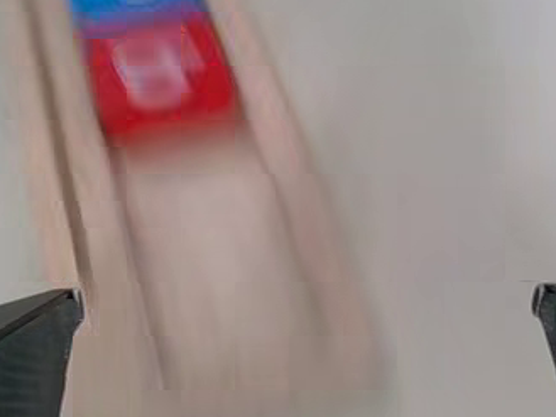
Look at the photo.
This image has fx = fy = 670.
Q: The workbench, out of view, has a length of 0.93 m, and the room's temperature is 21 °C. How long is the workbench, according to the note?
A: It is 0.93 m long.
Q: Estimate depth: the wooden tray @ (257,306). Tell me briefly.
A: Maybe 172 mm.
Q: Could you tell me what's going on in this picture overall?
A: The view is blurry and shows a long, pale wooden-looking tray on a light grey or white surface. A red item with a pale patch and a blue item sit in its upper end, while the rest of it looks empty. Dark gripper fingertips show at the left and right edges.
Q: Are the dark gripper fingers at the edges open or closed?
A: The gripper fingers are open, spread wide apart.
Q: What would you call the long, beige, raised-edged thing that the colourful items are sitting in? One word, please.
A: Tray
